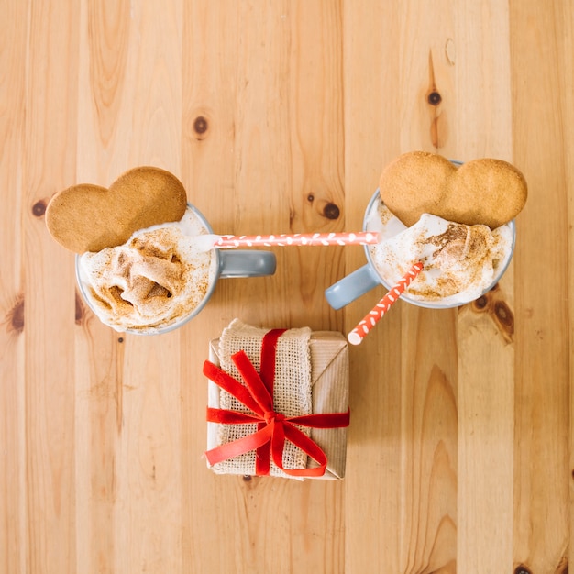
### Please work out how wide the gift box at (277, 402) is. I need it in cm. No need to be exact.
Roughly 10 centimeters.

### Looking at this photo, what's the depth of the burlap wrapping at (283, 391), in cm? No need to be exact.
Roughly 52 centimeters.

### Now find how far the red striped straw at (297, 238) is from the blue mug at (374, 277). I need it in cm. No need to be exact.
Roughly 6 centimeters.

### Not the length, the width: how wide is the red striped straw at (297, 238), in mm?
Roughly 7 millimeters.

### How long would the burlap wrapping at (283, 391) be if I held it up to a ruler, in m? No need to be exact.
Roughly 0.10 meters.

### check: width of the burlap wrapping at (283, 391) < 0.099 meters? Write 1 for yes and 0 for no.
1

